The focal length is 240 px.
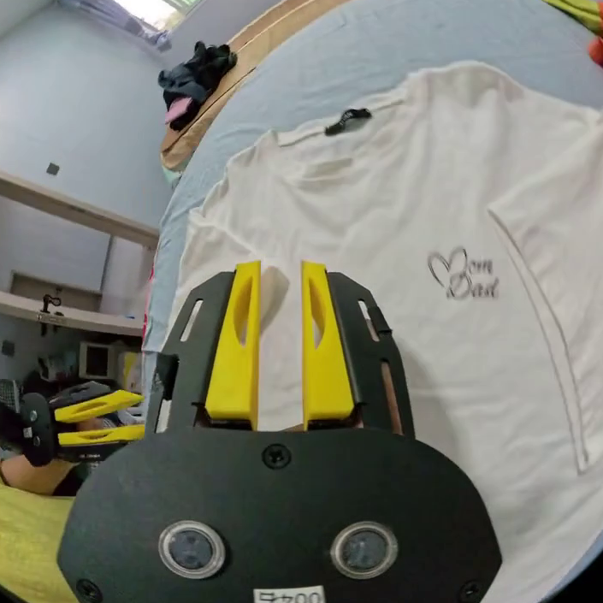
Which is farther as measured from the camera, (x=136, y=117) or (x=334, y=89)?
(x=136, y=117)

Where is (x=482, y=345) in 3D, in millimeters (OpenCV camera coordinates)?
(145, 38, 159)

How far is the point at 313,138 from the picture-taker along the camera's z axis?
0.959ft

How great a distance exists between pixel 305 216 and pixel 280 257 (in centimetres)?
5.9

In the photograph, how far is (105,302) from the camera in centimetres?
362.9

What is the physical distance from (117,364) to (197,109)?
2193mm

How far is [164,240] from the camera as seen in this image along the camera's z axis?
51.0cm

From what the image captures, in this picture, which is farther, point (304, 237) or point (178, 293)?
point (178, 293)

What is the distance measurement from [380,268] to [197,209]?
0.389 m

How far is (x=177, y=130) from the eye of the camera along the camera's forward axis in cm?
157.7

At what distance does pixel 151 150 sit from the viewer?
2131 mm

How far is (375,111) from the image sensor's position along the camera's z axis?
0.240 metres

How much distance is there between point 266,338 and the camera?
0.928 feet

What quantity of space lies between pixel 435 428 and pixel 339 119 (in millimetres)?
369

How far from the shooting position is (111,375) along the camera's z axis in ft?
4.804

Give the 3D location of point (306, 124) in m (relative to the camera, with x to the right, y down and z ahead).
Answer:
(0.012, -0.270, 0.304)

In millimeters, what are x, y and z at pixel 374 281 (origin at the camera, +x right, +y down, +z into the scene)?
(69, -18, 221)

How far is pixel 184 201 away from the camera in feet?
1.600

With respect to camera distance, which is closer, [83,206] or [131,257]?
[83,206]

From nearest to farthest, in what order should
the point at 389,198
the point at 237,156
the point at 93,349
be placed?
1. the point at 389,198
2. the point at 237,156
3. the point at 93,349

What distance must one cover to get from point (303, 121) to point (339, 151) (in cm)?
11.3

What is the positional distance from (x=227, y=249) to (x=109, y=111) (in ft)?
10.533

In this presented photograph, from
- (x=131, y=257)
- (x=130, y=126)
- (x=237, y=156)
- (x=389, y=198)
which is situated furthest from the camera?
(x=131, y=257)
